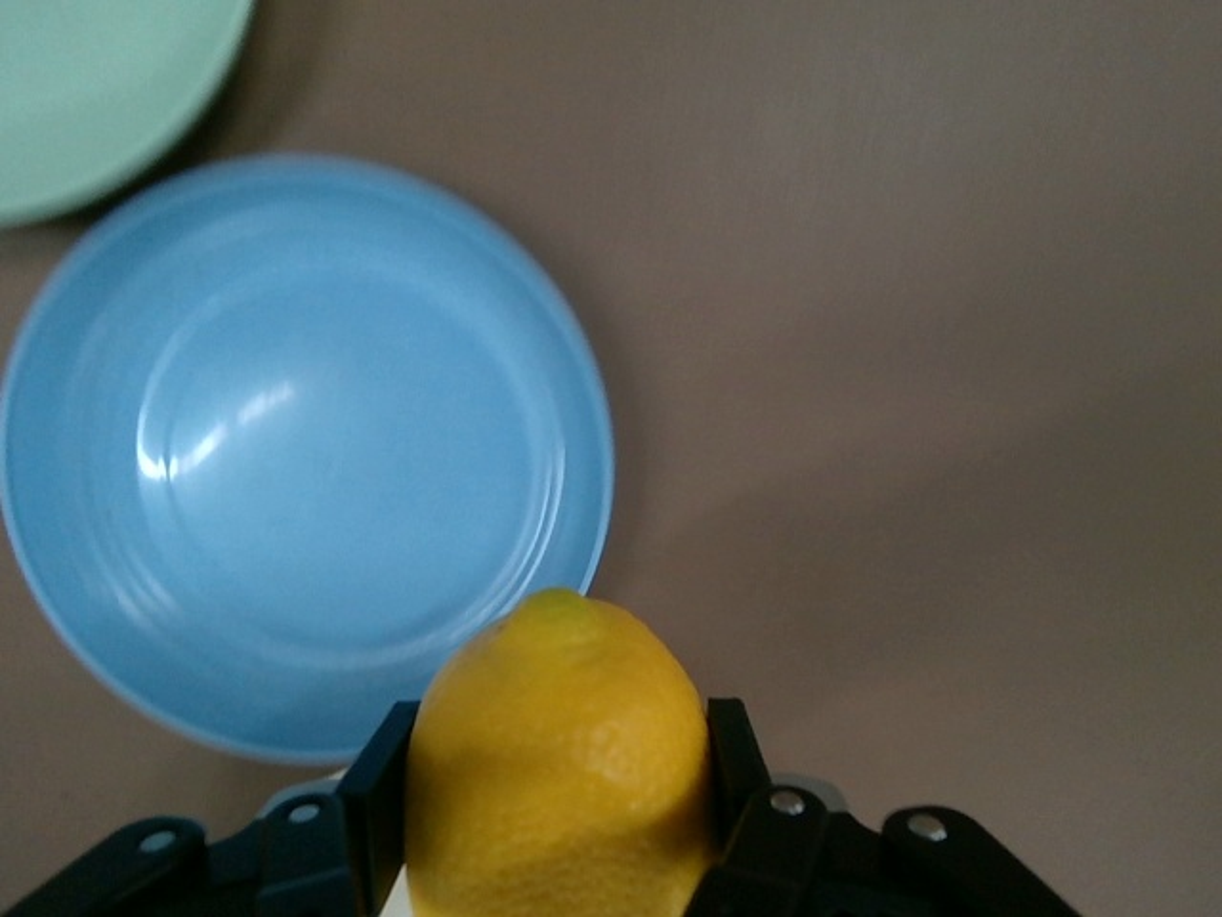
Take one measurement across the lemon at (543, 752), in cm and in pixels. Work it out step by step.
True size ~ 5.4 cm
Edge pixels: (409, 752), (709, 752)
Size in the image = 709 - 409 = 300 px
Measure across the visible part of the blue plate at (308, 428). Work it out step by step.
True size ~ 18.5 cm
Edge pixels: (49, 616), (536, 265)
Size in the image = sqrt((536 - 49)**2 + (616 - 265)**2) = 600 px
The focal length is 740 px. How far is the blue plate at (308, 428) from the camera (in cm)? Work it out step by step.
Distance from the camera = focal length * true size / size in the image = 740 * 18.5 / 600 = 22.8 cm
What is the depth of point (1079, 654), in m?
0.282
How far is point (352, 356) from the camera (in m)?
0.243
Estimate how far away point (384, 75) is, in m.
0.247
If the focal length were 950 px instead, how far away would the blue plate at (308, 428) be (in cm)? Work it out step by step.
Distance from the camera = focal length * true size / size in the image = 950 * 18.5 / 600 = 29.3 cm
